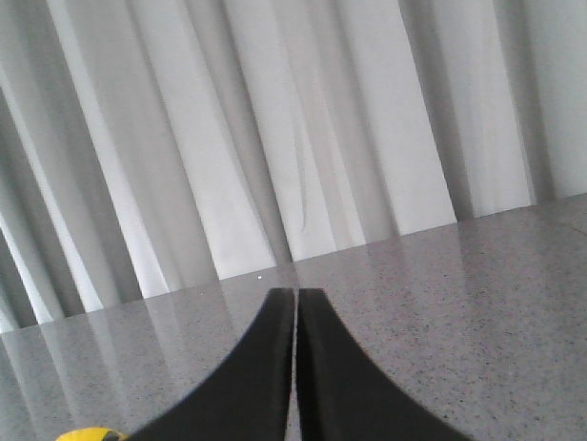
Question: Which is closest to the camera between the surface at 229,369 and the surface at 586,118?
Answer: the surface at 229,369

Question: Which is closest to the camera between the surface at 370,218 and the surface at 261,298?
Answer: the surface at 261,298

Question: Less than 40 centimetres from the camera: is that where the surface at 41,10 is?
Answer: no

